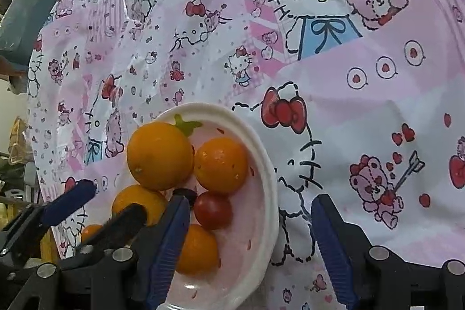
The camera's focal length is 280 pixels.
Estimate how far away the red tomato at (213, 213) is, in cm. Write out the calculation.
Actual size ≈ 3.1 cm
Endpoints: (208, 191), (217, 229)
Size in pixels = sqrt((217 - 208)^2 + (229 - 191)^2) = 39 px
Depth = focal length * actual size / size in pixels = 280 * 3.1 / 39 = 22.3 cm
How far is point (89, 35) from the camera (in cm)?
42.2
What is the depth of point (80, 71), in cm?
41.3
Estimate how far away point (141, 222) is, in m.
0.158
